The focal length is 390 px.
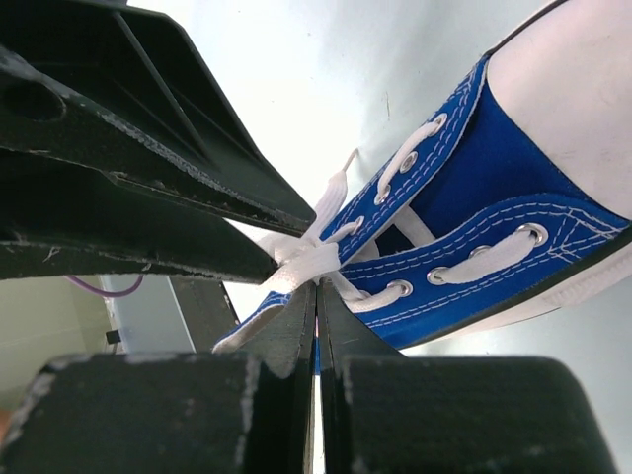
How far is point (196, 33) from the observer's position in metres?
0.39

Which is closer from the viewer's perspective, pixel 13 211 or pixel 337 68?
pixel 13 211

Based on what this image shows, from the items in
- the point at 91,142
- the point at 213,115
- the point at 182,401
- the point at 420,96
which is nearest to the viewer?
the point at 182,401

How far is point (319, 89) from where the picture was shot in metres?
0.25

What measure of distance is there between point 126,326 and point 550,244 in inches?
31.26

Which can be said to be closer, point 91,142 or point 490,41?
point 91,142

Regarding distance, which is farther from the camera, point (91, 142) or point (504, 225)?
point (504, 225)

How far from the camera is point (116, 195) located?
0.12 meters

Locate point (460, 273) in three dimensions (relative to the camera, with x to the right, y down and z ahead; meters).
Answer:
(0.048, 0.012, 0.133)

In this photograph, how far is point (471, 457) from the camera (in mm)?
29

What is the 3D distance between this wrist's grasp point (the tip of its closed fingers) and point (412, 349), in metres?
0.09

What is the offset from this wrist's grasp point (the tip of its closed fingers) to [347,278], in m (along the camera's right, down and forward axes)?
(0.012, -0.001, 0.002)

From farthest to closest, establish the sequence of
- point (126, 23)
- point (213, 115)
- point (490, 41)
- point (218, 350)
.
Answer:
point (218, 350)
point (490, 41)
point (213, 115)
point (126, 23)

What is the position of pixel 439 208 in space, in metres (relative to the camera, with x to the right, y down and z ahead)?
(0.045, -0.011, 0.144)

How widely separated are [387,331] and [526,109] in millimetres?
100

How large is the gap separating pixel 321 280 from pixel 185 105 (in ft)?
0.24

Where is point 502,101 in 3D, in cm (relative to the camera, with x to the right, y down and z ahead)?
(5.8, -4.4, 12.1)

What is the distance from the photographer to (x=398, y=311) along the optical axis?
0.16 m

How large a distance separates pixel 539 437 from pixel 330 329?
2.54 inches

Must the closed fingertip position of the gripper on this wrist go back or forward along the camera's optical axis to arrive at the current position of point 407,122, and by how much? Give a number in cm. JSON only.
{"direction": "forward", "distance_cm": 5.3}

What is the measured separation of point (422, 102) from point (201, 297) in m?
0.34

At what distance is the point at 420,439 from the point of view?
30mm

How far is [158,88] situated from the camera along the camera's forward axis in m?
0.11

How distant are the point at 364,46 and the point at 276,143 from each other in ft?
0.34

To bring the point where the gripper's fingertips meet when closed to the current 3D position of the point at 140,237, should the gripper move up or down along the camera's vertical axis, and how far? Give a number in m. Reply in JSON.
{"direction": "up", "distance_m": 0.017}

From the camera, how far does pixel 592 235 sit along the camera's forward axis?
4.53 inches

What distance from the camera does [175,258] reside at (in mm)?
118
